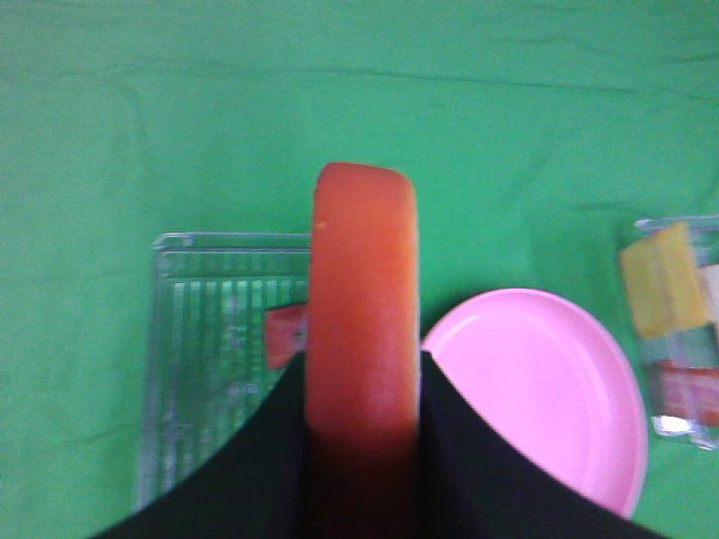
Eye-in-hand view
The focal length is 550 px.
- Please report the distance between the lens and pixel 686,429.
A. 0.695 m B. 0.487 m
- B.
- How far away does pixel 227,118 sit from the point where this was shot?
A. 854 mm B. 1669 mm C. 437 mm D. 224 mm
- C.
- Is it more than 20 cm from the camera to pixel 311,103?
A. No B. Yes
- B.
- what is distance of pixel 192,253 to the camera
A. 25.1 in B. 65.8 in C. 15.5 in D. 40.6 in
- C.
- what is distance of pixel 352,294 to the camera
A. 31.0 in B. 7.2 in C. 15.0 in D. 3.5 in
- D.
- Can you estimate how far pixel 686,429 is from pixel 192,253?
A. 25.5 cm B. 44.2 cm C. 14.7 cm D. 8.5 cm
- B.
